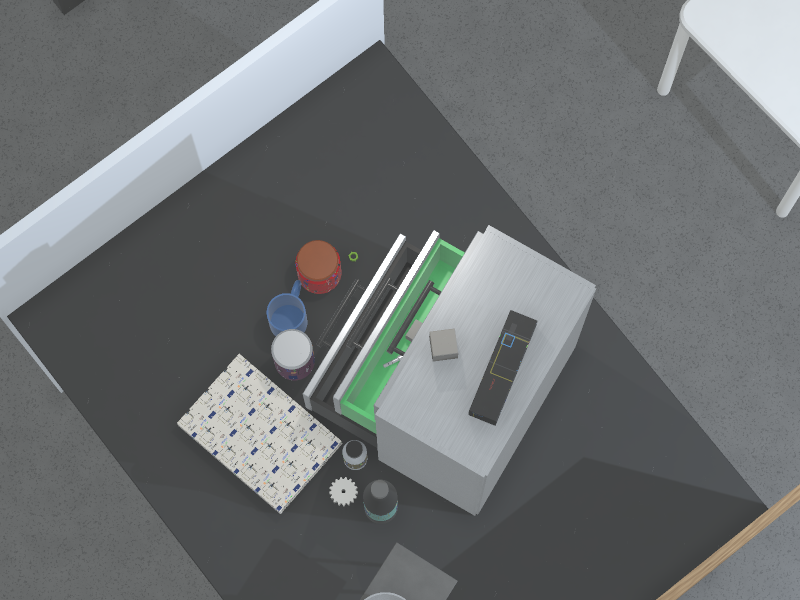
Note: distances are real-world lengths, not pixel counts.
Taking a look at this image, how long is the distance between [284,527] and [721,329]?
127.2cm

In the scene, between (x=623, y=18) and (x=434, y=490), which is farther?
(x=623, y=18)

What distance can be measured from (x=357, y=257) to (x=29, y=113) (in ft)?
3.827

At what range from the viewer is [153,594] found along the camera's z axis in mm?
4679

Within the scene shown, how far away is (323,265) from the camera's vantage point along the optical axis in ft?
13.114

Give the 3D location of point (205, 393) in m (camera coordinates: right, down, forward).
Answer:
(-0.354, 0.170, 4.020)

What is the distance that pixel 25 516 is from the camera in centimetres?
471.8

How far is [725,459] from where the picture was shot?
4.016 m

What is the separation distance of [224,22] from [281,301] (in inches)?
44.72

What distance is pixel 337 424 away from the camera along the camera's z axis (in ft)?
13.179

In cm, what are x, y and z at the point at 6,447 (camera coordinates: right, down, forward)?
(-84.7, 31.7, 475.2)

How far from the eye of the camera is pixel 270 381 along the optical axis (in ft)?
13.205

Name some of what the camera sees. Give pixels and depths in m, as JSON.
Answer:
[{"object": "can", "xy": [293, 354], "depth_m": 3.950}, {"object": "bottle", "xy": [380, 501], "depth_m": 3.813}]

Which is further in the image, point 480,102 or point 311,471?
point 480,102

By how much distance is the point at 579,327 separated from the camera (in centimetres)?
379.6

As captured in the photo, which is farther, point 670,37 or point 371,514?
point 670,37

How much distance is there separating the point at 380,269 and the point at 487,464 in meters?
0.537

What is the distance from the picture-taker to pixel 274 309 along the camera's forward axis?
406.3cm
